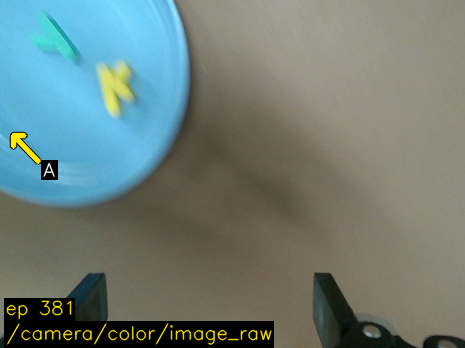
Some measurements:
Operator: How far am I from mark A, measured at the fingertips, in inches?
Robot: approx. 7.6 inches
